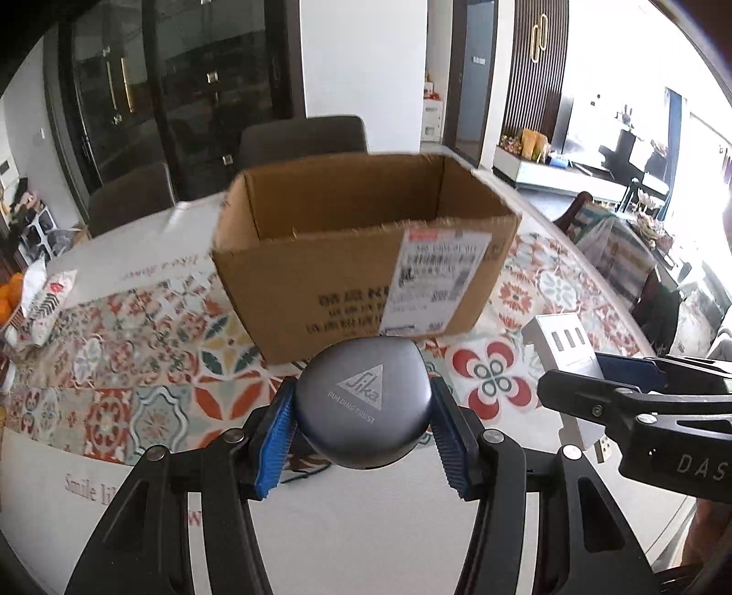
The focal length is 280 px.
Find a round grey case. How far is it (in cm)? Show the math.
Location: (364, 403)
Edge pixels: (294, 410), (431, 397)
Apparent size = sqrt((431 - 294)^2 + (410 - 397)^2) = 138 px
Actual size ≈ 5.2 cm
Distance = focal length * actual size / apparent size = 280 * 5.2 / 138 = 10.6 cm
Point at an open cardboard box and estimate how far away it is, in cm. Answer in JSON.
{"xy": [362, 247], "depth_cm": 18.4}
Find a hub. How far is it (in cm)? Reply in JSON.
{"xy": [565, 348], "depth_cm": 12.1}
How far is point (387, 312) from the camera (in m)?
0.245
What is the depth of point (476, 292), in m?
0.252
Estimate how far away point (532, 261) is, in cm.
39.8
